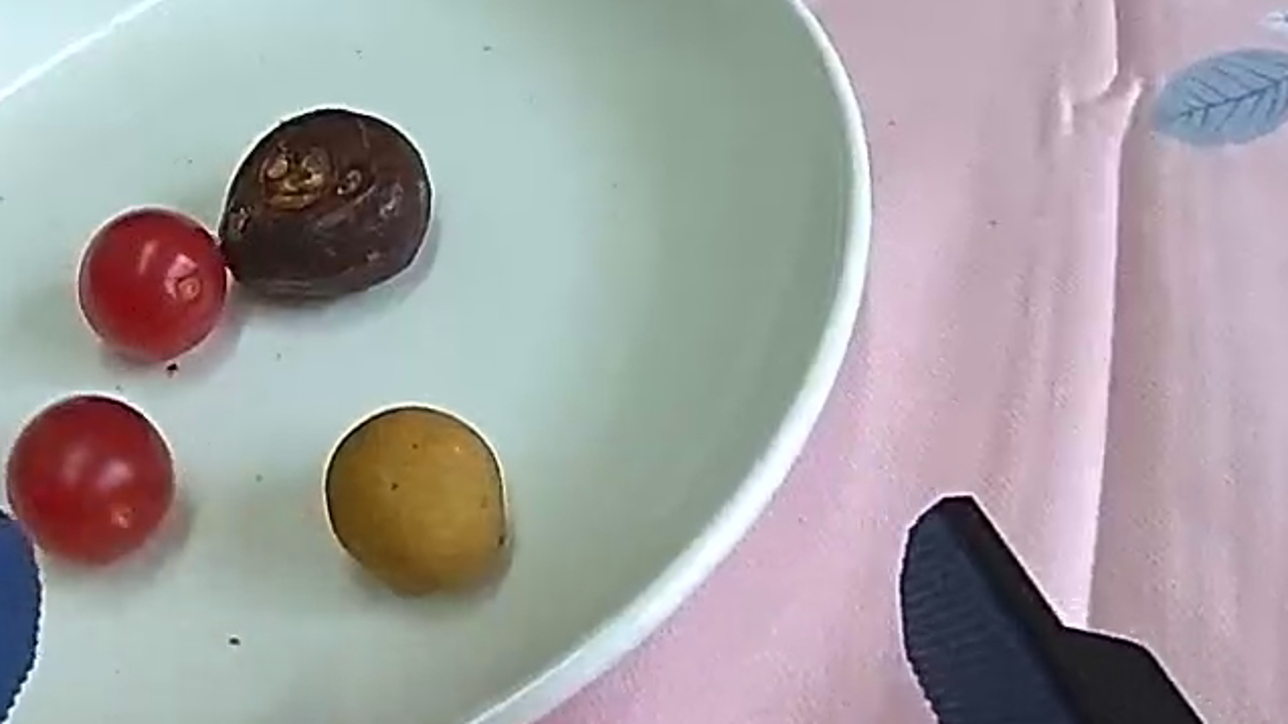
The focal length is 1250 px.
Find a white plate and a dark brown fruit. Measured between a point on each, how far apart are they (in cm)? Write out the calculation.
White plate: pixel (629, 124), depth ≈ 25.9 cm
Dark brown fruit: pixel (326, 215), depth ≈ 23.2 cm
Gap across the image ≈ 6.3 cm
Depth gap = 25.9 − 23.2 = 2.7 cm
Distance = √(gap across the image² + depth gap²) = √(6.3² + 2.7²) = 6.9 cm
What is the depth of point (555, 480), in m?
0.202
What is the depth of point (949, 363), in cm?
20.7
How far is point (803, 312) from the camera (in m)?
0.188
